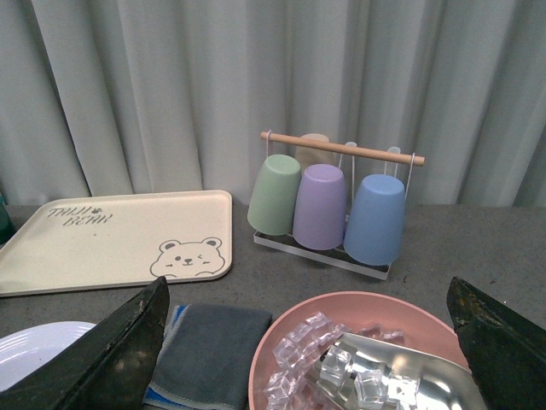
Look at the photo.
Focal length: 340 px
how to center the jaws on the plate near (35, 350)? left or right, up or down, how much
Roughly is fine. Lining up the fingers on the plate near (35, 350) means moving them 11 inches to the left and 11 inches down.
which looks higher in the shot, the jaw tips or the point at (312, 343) In the shot, the jaw tips appear higher than the point at (312, 343).
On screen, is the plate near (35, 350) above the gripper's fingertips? No.
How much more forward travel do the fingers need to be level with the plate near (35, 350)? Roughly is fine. Moving straight along its axis, the tool tip reaches the level of the plate near (35, 350) after 7 inches.
